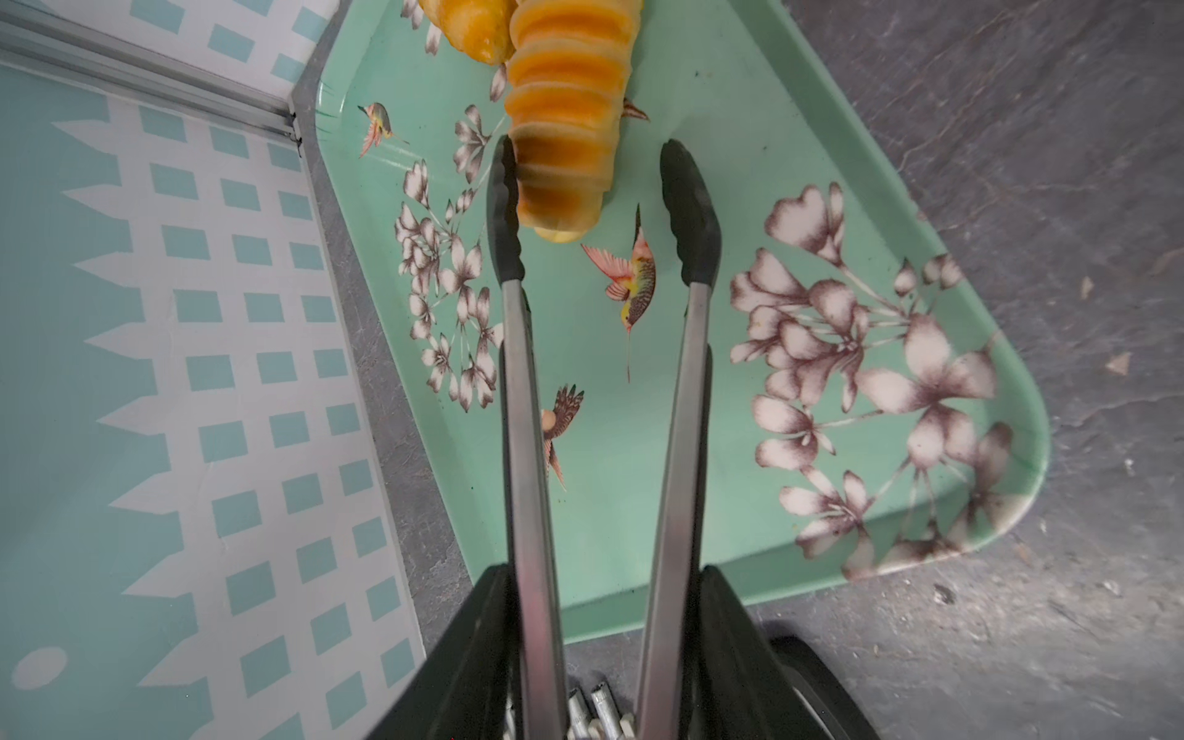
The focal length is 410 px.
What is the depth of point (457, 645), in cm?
7.1
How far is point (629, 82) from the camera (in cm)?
20.9
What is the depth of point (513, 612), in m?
0.08
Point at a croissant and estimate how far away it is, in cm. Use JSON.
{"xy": [569, 68], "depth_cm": 17.8}
